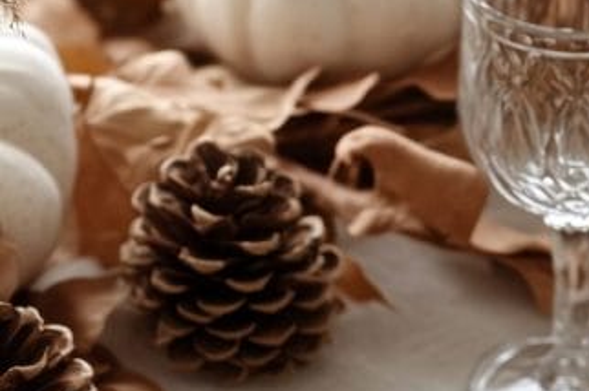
Query: For the log: distance between the spot at pixel <383, 81> and the pinecone at <231, 262>?
Result: 18 cm
Query: Give the depth of the crystal wine glass at <577, 123> relative to the camera.
Result: 123 cm
Query: Say whether the pinecone at <231, 262> is located less than 70 cm from the camera that shot this.
Result: no
Query: The crystal wine glass at <577, 123> from the spot at pixel <21, 227>, distance?
Result: 21 cm
Query: Need depth of the spot at pixel <50, 134> from the camera.
Result: 127 cm
Query: Straight-line distance, the spot at pixel <302, 121> to the spot at pixel <50, 134>?
Result: 15 cm
Query: Give me the range from the camera to the spot at pixel <383, 81>.
Result: 143 cm
